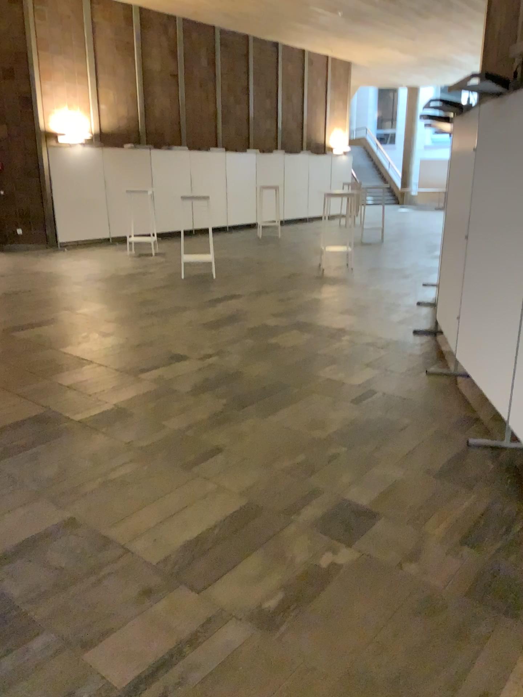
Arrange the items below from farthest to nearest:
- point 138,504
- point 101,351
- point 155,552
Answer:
point 101,351 → point 138,504 → point 155,552

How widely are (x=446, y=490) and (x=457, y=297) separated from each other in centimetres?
178

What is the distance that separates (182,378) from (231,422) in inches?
34.4

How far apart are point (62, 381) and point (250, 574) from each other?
2.50 m

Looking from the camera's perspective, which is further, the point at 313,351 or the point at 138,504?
the point at 313,351

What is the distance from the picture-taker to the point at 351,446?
330 centimetres

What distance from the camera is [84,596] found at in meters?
2.13

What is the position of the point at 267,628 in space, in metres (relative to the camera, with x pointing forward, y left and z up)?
(1.98, -0.02, -0.99)

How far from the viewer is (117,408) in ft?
12.4

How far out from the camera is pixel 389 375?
4.41 metres

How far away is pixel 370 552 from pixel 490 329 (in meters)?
1.90

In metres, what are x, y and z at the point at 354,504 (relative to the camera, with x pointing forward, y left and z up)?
(2.75, -0.44, -0.77)

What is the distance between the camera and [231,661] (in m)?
1.82

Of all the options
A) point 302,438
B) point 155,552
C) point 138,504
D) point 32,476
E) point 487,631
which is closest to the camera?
point 487,631

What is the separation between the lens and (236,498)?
9.14 ft

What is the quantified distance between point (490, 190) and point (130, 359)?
294cm

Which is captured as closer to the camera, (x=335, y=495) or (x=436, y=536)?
(x=436, y=536)

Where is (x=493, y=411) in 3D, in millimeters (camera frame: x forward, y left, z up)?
(3555, -1427, -431)

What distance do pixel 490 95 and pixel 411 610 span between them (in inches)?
119

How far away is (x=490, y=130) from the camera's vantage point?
364 cm

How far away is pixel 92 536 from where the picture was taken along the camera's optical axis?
8.13 ft

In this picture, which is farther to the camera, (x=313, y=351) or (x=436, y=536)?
(x=313, y=351)

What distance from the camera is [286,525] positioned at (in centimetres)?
258
